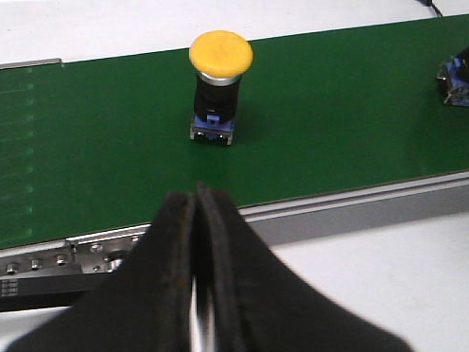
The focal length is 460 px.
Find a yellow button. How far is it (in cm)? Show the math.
Pixel: (220, 53)
Opposite edges: (189, 54), (252, 54)
Apparent size = 252 - 189 = 63 px
Actual size ≈ 3.6 cm
Distance = focal length × actual size / apparent size = 460 × 3.6 / 63 = 26.3 cm
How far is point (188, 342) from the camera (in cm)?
7.3
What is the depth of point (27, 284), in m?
0.271
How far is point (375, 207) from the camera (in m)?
0.362
